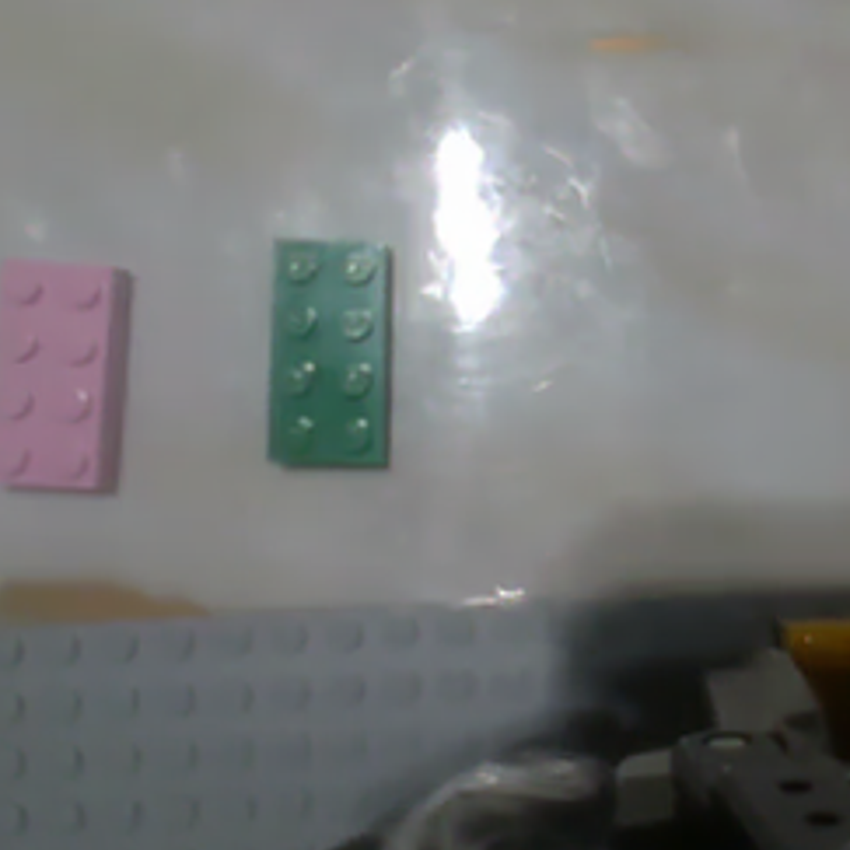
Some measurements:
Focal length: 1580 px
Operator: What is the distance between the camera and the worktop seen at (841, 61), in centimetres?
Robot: 23.7
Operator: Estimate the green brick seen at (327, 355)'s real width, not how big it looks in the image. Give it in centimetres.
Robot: 1.7
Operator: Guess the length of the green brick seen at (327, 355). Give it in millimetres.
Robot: 32
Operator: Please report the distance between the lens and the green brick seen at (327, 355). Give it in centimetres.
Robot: 22.5
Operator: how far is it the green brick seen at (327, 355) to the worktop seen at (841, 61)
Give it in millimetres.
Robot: 88
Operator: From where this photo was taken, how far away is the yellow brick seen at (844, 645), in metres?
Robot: 0.200
